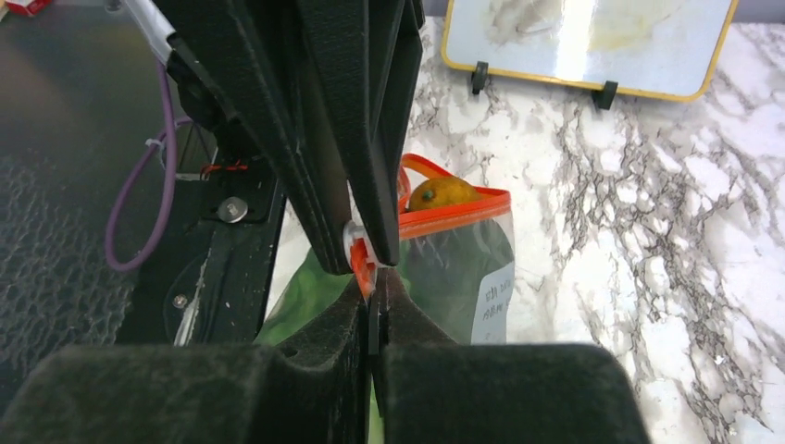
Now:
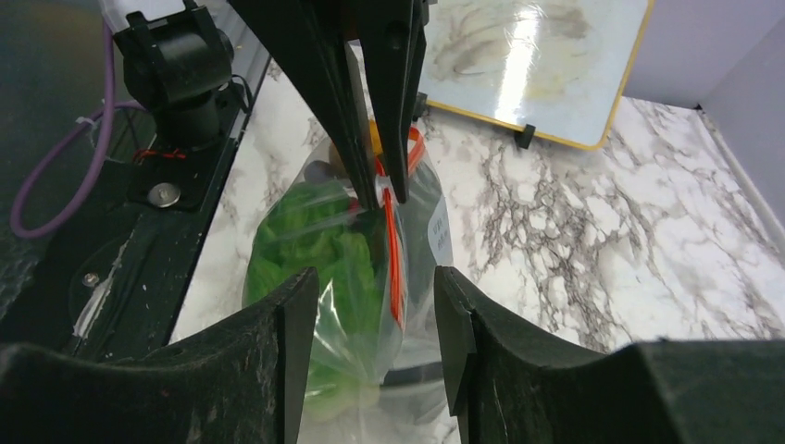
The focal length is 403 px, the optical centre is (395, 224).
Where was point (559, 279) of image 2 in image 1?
[658, 260]
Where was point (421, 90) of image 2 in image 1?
[480, 61]
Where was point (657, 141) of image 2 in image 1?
[776, 75]
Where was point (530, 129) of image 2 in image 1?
[612, 85]
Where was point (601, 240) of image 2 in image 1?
[706, 209]
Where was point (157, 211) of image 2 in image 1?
[229, 226]
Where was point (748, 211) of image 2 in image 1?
out of view
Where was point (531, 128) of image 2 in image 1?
[613, 84]
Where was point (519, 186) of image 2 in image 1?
[602, 154]
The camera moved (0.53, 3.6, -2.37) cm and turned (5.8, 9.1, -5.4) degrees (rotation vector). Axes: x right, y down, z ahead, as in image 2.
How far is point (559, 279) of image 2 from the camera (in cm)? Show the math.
In image 1: (658, 260)
Lens distortion: small
Corrected for the turn = (658, 260) rotated by (-5.8, -9.1, 5.4) degrees = (572, 317)
Shift in y = 317 - 279 = 38 px
Pixels from centre = 317 - 224 = 93 px
Depth = (focal length * move down - pixels from centre * move ahead) / shift = (403 * 3.6 - 93 * (-2.37)) / 38 = (1450.8 - (-220.41)) / 38 = 1671.21 / 38 = 44.0 cm
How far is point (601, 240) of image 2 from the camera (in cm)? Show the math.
In image 1: (706, 209)
Lens distortion: small
Corrected for the turn = (706, 209) rotated by (-5.8, -9.1, 5.4) degrees = (614, 273)
Shift in y = 273 - 240 = 33 px
Pixels from centre = 273 - 224 = 49 px
Depth = (focal length * move down - pixels from centre * move ahead) / shift = (403 * 3.6 - 49 * (-2.37)) / 33 = (1450.8 - (-116.13)) / 33 = 1566.93 / 33 = 47.5 cm
